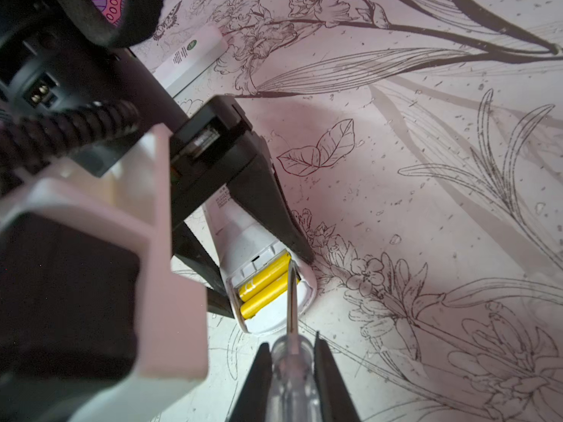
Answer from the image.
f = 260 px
The camera sees point (435, 268) at a depth of 136 mm.
Point (504, 12) sits 166 mm from the camera.
The depth of point (518, 177) is 132 mm.
Of point (389, 207) and point (221, 30), the one nearer the lens is point (389, 207).
When point (305, 416) and point (347, 326) are compared by distance to the camera, the closer is point (305, 416).
The actual distance between point (347, 326) and point (504, 12) is close to 220 mm.
The straight-line distance between point (221, 30) and point (305, 416) is 394 mm.
As the crow flies, point (518, 177) to point (389, 207) is 66 mm.
